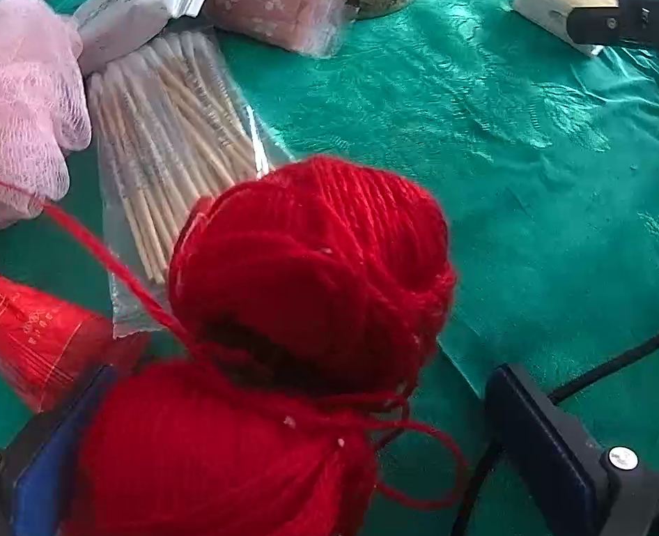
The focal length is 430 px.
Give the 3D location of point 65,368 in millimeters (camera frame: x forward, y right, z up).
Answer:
(104, -75, -30)

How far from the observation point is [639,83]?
0.554ft

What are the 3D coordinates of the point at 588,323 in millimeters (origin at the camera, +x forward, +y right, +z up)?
(122, 85, -19)

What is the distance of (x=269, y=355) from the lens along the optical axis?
0.294 feet

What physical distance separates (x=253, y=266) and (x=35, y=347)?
8.0cm

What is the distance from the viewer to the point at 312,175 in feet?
0.293

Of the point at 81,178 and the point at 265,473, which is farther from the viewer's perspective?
the point at 81,178

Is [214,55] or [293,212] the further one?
[214,55]

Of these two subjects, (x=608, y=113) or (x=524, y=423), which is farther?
(x=608, y=113)

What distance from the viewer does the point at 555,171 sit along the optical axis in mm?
148

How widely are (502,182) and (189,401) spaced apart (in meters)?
0.127

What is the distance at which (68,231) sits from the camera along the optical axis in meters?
0.146

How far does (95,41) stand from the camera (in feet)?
0.486

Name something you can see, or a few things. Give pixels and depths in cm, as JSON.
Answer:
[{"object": "red paper cone", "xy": [17, 320], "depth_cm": 10.7}]

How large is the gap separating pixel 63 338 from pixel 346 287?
3.40 inches

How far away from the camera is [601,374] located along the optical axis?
0.115 metres

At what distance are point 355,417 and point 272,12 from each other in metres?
0.179

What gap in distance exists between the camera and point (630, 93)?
0.166m
